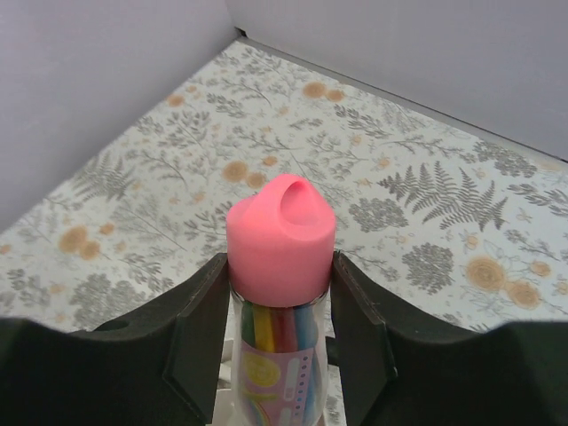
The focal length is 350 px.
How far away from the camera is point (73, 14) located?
1.707 ft

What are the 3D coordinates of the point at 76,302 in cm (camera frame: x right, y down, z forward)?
(-28.1, 11.5, 46.7)

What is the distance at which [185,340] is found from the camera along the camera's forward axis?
3.12 inches

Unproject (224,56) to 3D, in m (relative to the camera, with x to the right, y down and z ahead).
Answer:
(-0.120, -0.320, 0.691)

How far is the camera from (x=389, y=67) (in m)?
0.547

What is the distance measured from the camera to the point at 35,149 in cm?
57.3

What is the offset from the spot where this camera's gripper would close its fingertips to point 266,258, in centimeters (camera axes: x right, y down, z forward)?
(-0.5, -0.5, -3.0)

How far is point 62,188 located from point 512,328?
26.82 inches

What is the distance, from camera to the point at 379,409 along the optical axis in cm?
7.4

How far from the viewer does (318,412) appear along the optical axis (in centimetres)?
15.8

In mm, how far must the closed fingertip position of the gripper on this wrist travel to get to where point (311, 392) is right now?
59

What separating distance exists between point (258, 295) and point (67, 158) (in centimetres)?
63.5

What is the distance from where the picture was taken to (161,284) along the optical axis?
0.456m

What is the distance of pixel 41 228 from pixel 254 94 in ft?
1.352

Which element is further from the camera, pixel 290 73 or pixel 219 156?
pixel 290 73

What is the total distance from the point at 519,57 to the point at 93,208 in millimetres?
622

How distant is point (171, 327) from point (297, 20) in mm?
647

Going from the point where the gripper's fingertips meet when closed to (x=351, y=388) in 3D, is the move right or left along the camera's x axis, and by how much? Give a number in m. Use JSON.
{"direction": "right", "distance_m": 0.021}

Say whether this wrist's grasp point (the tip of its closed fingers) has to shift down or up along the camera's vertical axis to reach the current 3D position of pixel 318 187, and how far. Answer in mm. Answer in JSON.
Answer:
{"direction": "up", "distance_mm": 60}

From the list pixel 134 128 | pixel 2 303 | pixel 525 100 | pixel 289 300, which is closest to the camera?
pixel 289 300

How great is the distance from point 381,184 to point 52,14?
532 millimetres

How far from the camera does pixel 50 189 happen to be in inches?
24.50

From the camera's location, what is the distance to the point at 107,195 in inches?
21.88

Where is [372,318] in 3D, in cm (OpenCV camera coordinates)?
(2.0, 2.4, 8.1)

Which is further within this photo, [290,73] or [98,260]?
[290,73]

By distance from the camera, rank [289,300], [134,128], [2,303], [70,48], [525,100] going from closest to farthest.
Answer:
[289,300] < [525,100] < [2,303] < [70,48] < [134,128]

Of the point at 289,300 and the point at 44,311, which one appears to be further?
the point at 44,311
